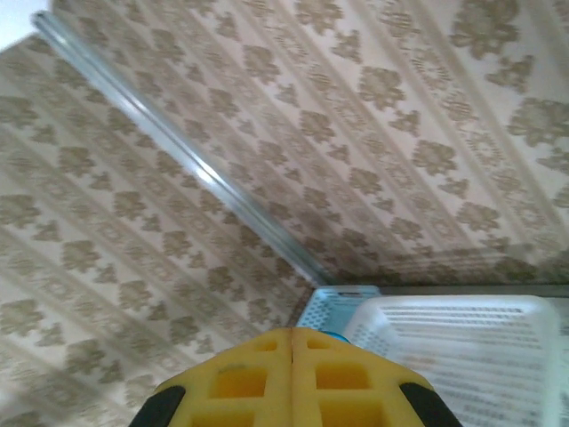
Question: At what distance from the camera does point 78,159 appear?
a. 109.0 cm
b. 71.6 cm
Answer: b. 71.6 cm

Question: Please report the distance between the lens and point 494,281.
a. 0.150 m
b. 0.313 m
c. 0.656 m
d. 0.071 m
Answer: c. 0.656 m

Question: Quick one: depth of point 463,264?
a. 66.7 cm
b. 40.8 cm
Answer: a. 66.7 cm

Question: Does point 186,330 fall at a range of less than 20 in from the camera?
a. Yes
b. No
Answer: b. No

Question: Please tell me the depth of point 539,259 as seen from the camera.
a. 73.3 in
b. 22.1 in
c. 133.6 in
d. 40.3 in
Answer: b. 22.1 in

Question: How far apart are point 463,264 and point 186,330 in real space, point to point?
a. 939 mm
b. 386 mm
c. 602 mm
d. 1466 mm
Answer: c. 602 mm

